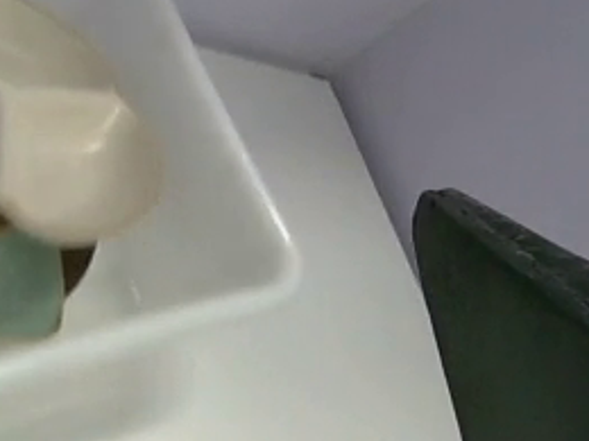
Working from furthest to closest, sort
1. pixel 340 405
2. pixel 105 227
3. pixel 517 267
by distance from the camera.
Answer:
pixel 340 405 > pixel 105 227 > pixel 517 267

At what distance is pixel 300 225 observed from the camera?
2.869ft

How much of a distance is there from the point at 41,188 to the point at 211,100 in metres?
0.17

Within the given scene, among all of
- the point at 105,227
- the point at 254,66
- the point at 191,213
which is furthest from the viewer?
the point at 254,66

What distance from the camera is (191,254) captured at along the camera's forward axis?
62.1 cm

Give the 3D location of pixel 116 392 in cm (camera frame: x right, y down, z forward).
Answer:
(-12.0, 11.5, 60.3)

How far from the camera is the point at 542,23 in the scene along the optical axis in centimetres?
91.7

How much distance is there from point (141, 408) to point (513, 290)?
0.53 metres

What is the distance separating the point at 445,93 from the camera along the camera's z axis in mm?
983

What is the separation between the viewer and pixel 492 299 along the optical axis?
122mm

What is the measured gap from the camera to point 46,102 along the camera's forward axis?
0.52 metres

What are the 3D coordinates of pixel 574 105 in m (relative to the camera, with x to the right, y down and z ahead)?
(0.270, -0.115, 0.894)

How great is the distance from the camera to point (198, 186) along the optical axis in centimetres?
61.8

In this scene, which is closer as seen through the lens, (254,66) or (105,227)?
(105,227)

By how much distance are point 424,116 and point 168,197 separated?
0.45 metres

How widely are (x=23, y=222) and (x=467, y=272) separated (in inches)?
14.69

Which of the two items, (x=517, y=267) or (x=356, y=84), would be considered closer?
(x=517, y=267)

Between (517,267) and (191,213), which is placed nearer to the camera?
(517,267)

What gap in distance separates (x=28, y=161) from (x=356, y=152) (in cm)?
59.0

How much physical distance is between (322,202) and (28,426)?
1.501ft

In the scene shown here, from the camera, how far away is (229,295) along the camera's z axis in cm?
53.9

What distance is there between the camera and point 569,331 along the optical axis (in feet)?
0.32

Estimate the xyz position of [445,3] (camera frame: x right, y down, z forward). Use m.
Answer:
(0.166, -0.241, 0.986)
